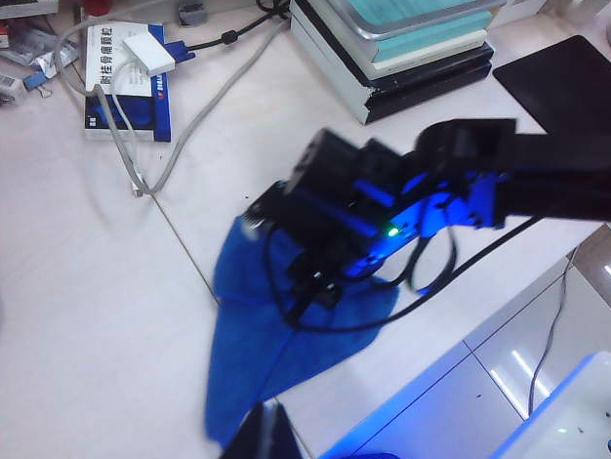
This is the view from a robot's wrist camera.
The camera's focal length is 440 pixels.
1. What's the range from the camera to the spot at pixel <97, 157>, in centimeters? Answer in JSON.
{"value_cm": 53.8}
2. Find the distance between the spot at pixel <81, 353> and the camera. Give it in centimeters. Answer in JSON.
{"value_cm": 43.7}
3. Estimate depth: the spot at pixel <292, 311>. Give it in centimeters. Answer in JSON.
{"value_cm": 48.5}
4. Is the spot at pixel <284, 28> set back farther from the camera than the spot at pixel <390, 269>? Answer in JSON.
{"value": true}
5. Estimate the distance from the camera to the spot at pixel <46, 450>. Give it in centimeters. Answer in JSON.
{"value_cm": 39.4}
